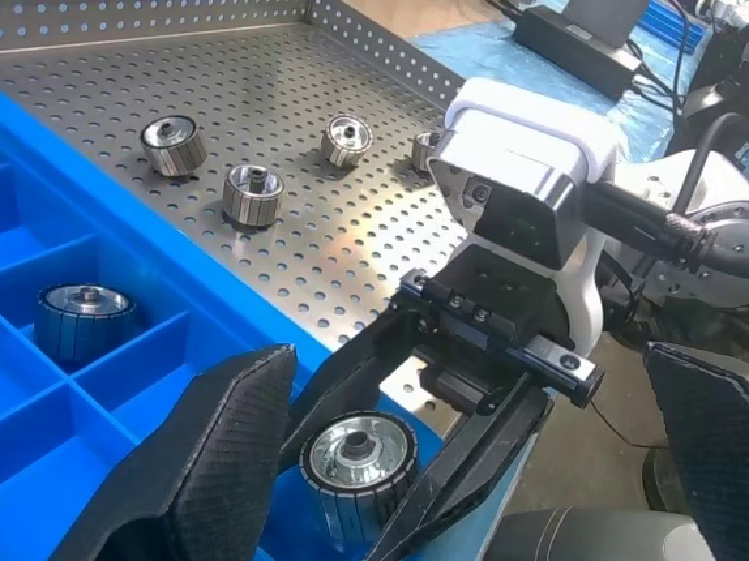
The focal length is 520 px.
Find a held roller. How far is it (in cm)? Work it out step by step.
Pixel: (359, 470)
Edges: (317, 498), (418, 449)
Size in pixels = √((418 − 317)² + (498 − 449)²) = 112 px
Actual size ≈ 3.2 cm
Depth = focal length × actual size ÷ size in pixels = 520 × 3.2 ÷ 112 = 14.9 cm
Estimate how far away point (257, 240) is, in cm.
31.5
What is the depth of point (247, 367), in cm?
8.3
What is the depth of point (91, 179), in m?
0.22
